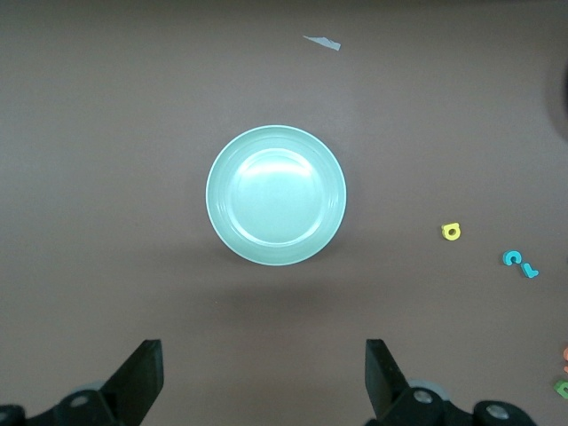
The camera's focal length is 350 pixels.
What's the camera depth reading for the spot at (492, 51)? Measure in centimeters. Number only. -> 49.9
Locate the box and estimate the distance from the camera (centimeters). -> not in view
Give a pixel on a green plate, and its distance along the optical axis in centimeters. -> (277, 196), 50.4 cm
